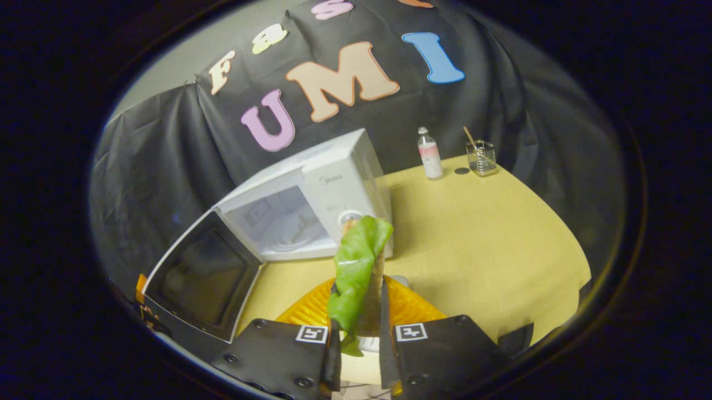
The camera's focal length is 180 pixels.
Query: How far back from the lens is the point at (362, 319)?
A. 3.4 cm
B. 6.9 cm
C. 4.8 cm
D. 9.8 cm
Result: D
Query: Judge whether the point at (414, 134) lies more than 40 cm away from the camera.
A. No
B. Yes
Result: B
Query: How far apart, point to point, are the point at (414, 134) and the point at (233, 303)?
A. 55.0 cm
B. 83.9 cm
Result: B
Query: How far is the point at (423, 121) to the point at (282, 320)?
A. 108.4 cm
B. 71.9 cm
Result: B
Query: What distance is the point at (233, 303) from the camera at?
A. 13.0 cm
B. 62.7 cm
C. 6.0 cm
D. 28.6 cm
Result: D
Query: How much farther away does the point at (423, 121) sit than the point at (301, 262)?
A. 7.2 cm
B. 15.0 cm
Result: B
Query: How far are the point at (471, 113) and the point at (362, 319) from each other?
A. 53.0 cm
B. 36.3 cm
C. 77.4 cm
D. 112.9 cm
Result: C
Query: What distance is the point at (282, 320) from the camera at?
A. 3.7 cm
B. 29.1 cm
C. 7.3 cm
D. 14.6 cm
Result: C
